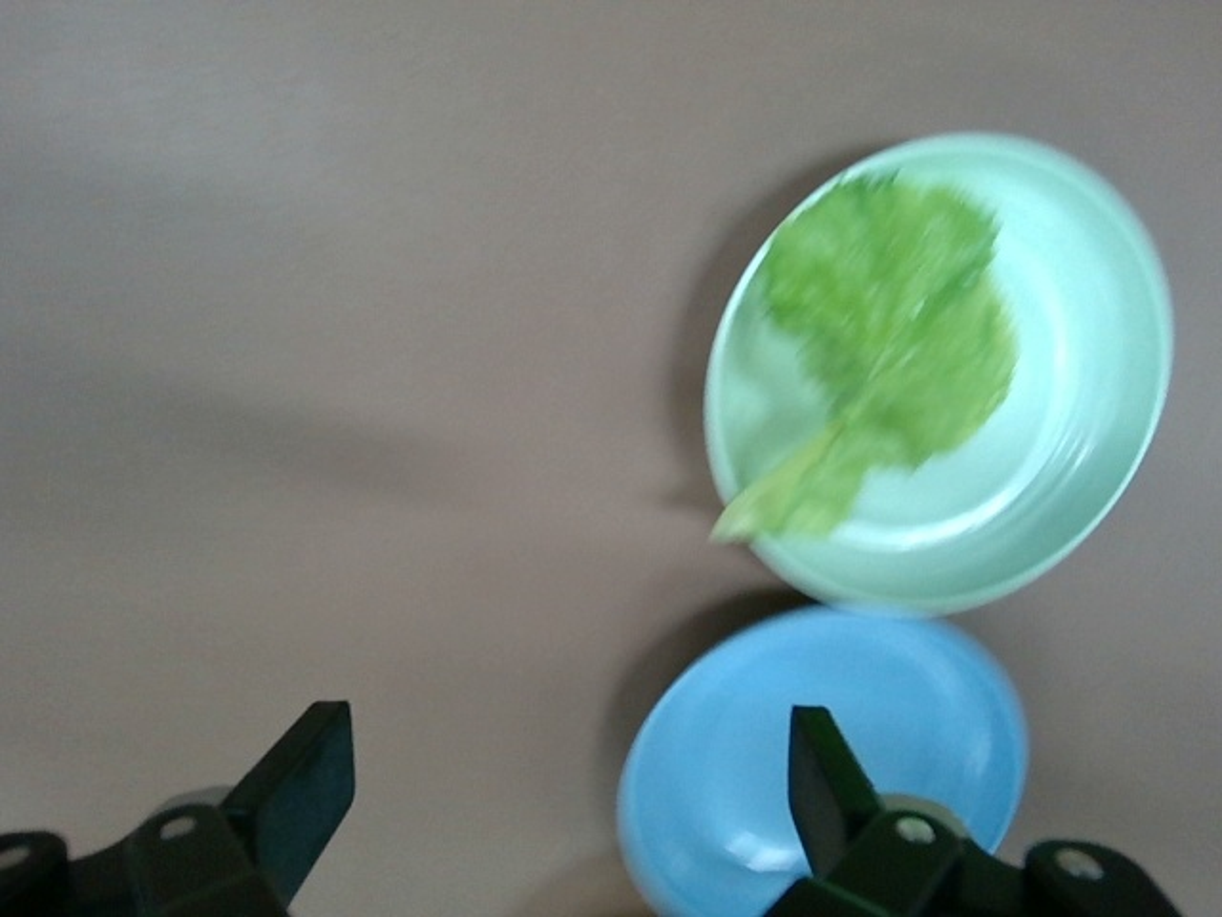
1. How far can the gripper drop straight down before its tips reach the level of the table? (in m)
0.177 metres
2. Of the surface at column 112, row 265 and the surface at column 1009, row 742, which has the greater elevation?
the surface at column 1009, row 742
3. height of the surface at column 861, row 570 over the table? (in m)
0.018 metres
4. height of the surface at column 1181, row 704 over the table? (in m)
0.000 metres
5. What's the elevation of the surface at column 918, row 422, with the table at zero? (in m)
0.019 metres
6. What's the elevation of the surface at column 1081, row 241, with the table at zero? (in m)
0.017 metres
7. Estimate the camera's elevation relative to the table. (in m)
0.320 metres
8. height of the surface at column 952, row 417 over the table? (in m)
0.019 metres
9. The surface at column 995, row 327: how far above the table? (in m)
0.017 metres
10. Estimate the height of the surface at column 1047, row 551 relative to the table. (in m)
0.025 metres
